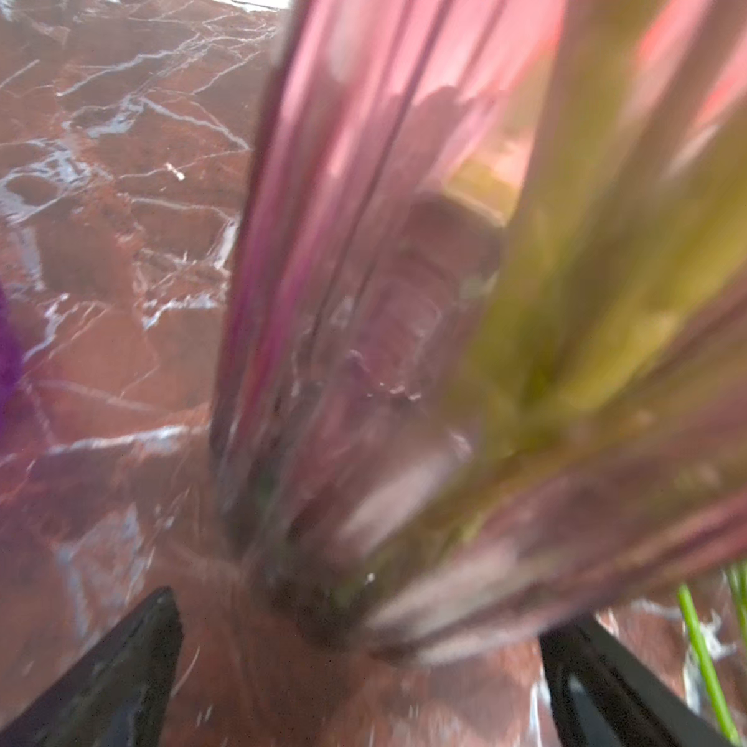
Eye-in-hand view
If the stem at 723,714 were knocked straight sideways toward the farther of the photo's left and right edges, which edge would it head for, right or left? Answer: left
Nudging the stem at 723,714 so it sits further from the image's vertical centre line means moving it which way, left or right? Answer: right
